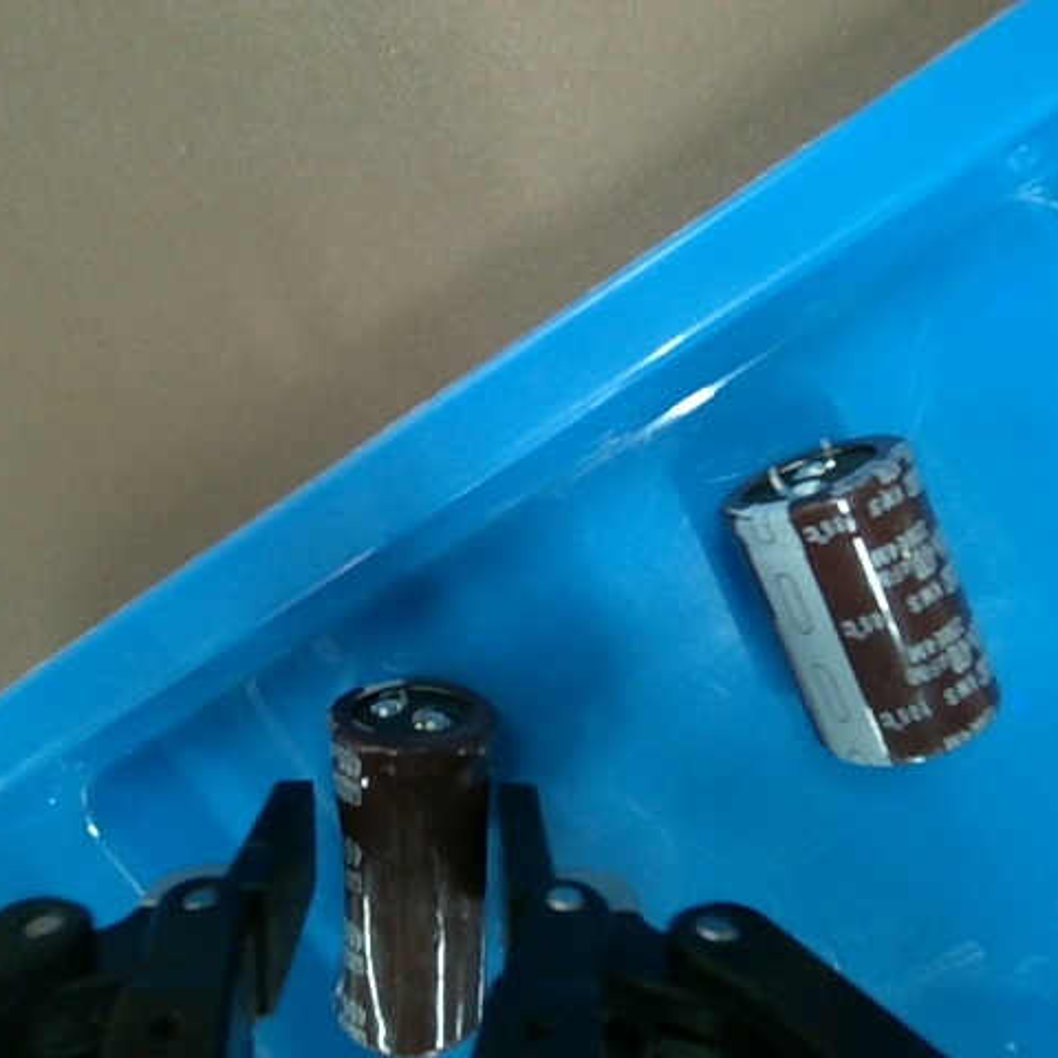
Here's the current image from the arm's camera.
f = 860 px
What would you say the width of the dark cylindrical capacitor @ (843, 545) is? Roughly is fine. Answer in a sentence.
Answer:
It's about 27 mm across.
What size is the dark cylindrical capacitor @ (843, 545) along its longest edge? Roughly is fine. Tell me briefly.
Answer:
Roughly 50 mm at its longest.
